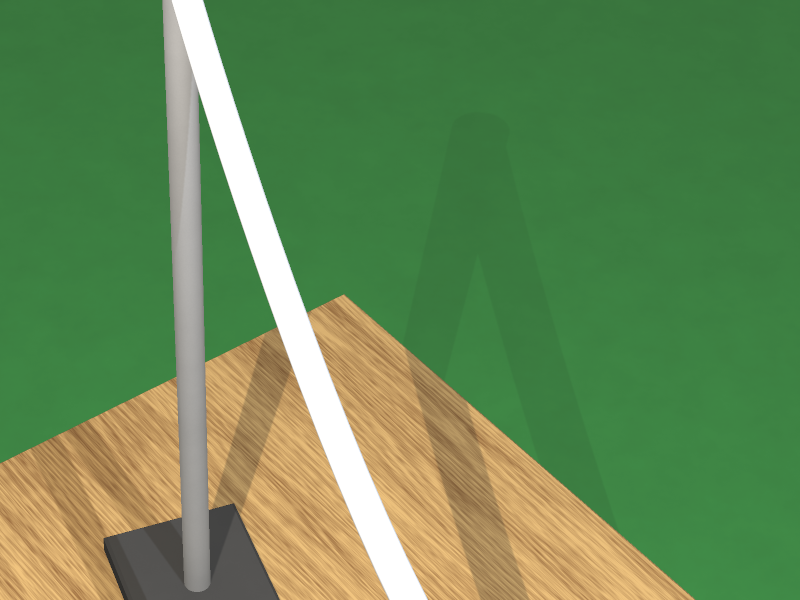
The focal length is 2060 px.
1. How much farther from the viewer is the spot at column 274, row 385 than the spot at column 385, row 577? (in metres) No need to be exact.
approximately 0.53 metres
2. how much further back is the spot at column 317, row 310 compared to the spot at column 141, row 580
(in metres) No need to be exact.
approximately 0.20 metres
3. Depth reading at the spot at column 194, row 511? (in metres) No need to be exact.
approximately 1.13 metres
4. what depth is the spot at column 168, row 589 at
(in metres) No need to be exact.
approximately 1.18 metres
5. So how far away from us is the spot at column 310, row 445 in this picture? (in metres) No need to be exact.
approximately 1.29 metres
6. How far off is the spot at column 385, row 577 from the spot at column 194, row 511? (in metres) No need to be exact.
approximately 0.35 metres
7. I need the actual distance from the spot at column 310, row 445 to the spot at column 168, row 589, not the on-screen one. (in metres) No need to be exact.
approximately 0.15 metres
